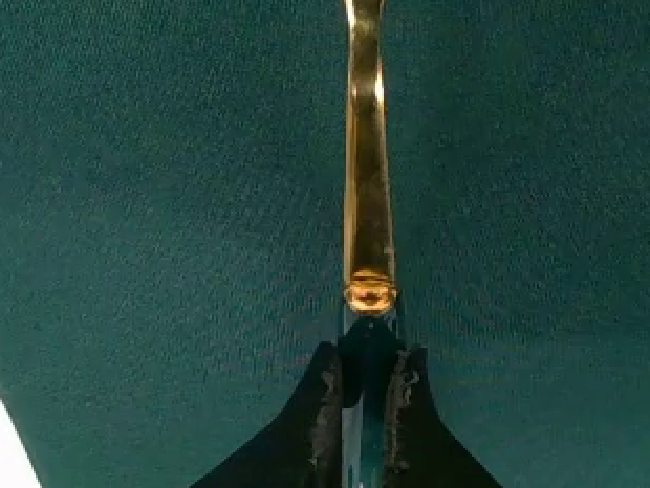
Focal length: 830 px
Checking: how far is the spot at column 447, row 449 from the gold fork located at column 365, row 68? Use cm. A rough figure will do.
5cm
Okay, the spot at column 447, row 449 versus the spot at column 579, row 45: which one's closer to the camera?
the spot at column 447, row 449
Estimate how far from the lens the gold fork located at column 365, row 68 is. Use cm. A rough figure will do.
12cm
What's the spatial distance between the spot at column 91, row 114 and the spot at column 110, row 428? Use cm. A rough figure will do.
9cm
